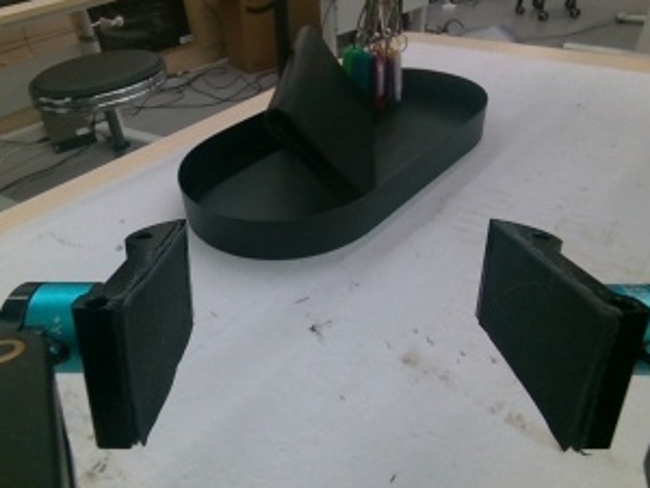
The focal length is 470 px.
Verify: the spot at <583, 213> has smaller depth from the camera than the spot at <644, 380>. (Y/N) N
Depth to the spot at <139, 378>, please. Measure in inches. Just the number. 2.9
Along the viewing direction, how far away is the spot at <124, 59>, in inches? Just the number. 43.7
Which is farther away in this picture, the spot at <100, 478> or the spot at <111, 81>? spot at <111, 81>
How far into the scene is the spot at <531, 345>, counting from the camera, in inches? Just the number. 3.6
What's the distance between the spot at <100, 478> and the spot at <111, 81>, in inches? Just the number. 39.3
How far is the spot at <531, 345> to the spot at <139, 378>, in inches? Just the number. 2.8
Not the pixel distance, the real one: how far is the spot at <583, 213> from the spot at <644, 380>, in inches? Just the number. 5.2
